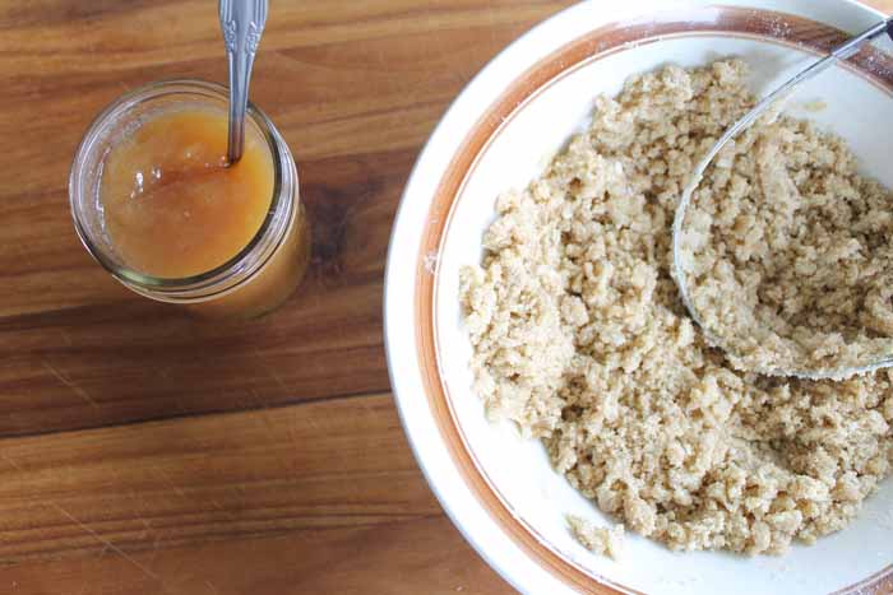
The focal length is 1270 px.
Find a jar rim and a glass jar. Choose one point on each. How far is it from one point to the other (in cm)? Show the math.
Jar rim: pixel (237, 260), depth: about 41.0 cm
Glass jar: pixel (240, 272), depth: about 41.8 cm
Offset in the image plane: about 0.4 cm
Depth offset = 41.8 - 41.0 = 0.8 cm
Distance = sqrt(offset in the image plane^2 + depth offset^2) = sqrt(0.4^2 + 0.8^2) = 0.9 cm
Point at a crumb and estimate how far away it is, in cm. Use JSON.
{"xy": [597, 537], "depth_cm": 41.0}
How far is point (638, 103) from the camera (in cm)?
42.9
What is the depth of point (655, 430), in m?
0.420
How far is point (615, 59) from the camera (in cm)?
41.9
